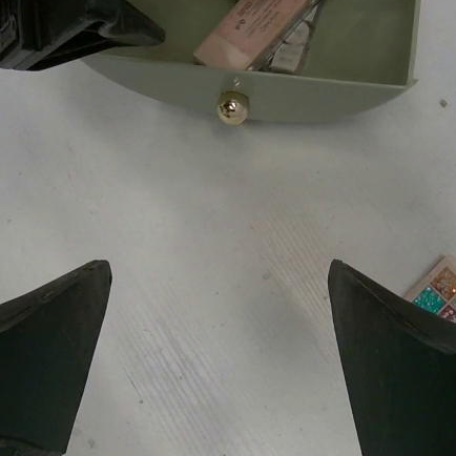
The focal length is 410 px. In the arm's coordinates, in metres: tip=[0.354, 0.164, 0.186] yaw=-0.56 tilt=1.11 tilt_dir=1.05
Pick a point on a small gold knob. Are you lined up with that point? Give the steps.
Small gold knob: at (233, 104)
Spot straight below the gripper: (244, 297)
Offset right in the picture ≈ -0.003 m
Offset up in the picture ≈ 0.124 m
Picture right, in the arm's axes = (cos(yaw), sin(yaw)) = (cos(-0.56), sin(-0.56)) = (0.847, -0.531)
Picture up, in the arm's axes = (-sin(yaw), cos(yaw)) = (0.531, 0.847)
Move = offset right × picture right + offset up × picture up = -0.003 × (0.847, -0.531) + 0.124 × (0.531, 0.847) = (0.063, 0.107) m
Goal = tip + move = (0.354, 0.164) + (0.063, 0.107) = (0.417, 0.271) m
Distance to move = √(0.063² + 0.107²) = 0.124 m
Lined up (within 0.02 m)? 0.124 ≥ 0.02, so no
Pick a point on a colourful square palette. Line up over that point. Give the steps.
Colourful square palette: at (451, 293)
Spot straight below the gripper: (244, 297)
Offset right in the picture ≈ 0.151 m
Offset up in the picture ≈ 0.002 m
Picture right, in the arm's axes = (cos(yaw), sin(yaw)) = (cos(-0.56), sin(-0.56)) = (0.847, -0.531)
Picture up, in the arm's axes = (-sin(yaw), cos(yaw)) = (0.531, 0.847)
Move = offset right × picture right + offset up × picture up = 0.151 × (0.847, -0.531) + 0.002 × (0.531, 0.847) = (0.129, -0.078) m
Goal = tip + move = (0.354, 0.164) + (0.129, -0.078) = (0.483, 0.086) m
Distance to move = √(0.129² + (-0.078)²) = 0.151 m
Already lined up (within 0.02 m)? 0.151 ≥ 0.02, so no
